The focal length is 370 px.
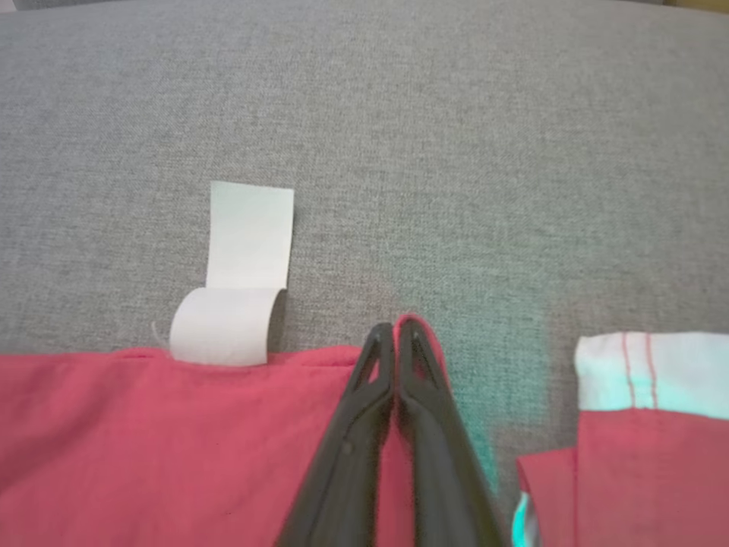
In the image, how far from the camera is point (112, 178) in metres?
0.145

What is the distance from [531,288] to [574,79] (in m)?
0.097

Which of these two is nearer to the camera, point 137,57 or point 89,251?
point 89,251

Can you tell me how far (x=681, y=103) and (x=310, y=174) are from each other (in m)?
0.148

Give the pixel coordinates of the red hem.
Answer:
(133, 441)

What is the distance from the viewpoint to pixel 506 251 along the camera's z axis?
0.119 m

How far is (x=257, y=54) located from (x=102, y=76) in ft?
0.224

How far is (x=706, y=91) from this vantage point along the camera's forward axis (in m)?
0.144

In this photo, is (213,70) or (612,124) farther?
(213,70)

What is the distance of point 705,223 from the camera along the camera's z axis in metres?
0.118

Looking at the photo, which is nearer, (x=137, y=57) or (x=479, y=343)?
(x=479, y=343)

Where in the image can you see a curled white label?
(238, 289)

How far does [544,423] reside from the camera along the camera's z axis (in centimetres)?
9.7

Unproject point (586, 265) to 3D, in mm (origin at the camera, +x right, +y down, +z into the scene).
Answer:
(71, -3, 115)

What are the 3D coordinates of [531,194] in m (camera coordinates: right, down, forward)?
(0.057, -0.027, 0.127)

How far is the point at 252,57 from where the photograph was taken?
16.9cm

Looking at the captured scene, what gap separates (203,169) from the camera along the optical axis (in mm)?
142

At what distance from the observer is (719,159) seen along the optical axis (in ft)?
0.421
